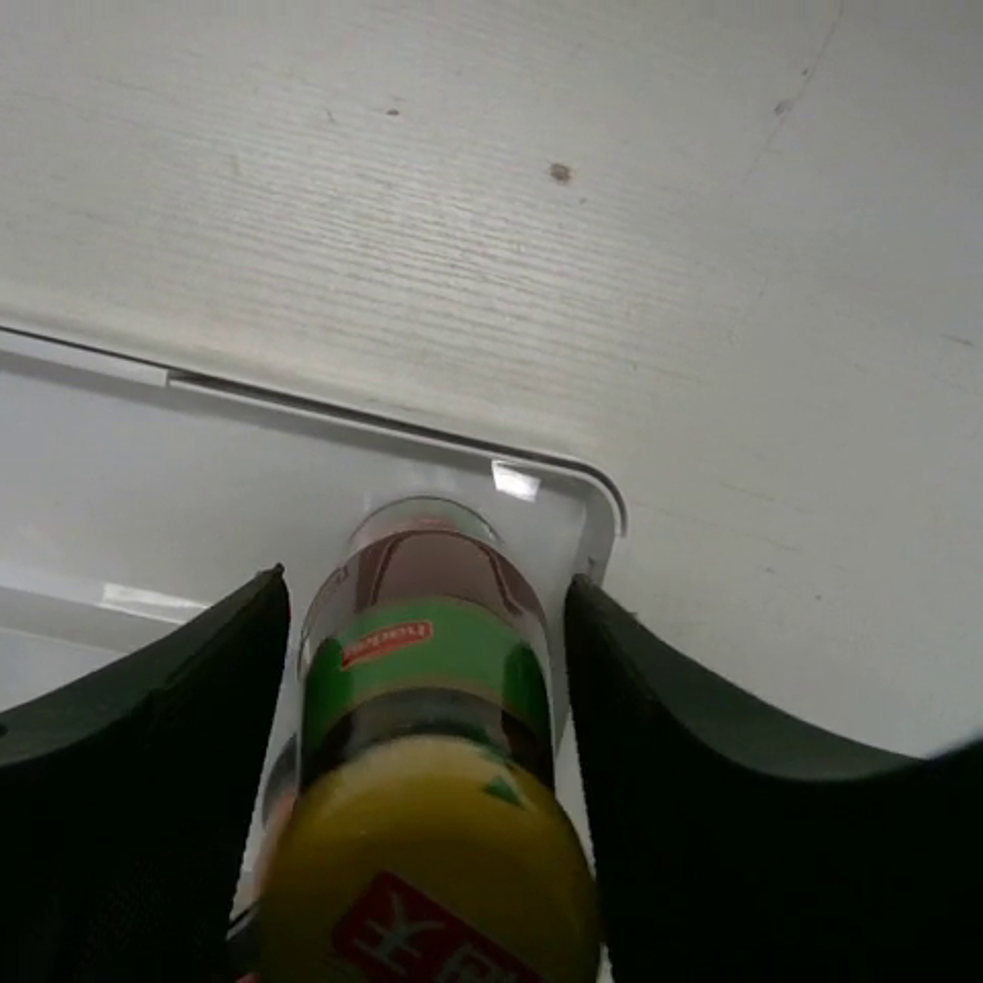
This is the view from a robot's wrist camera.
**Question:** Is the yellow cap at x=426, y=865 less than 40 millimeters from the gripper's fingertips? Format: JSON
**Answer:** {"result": false}

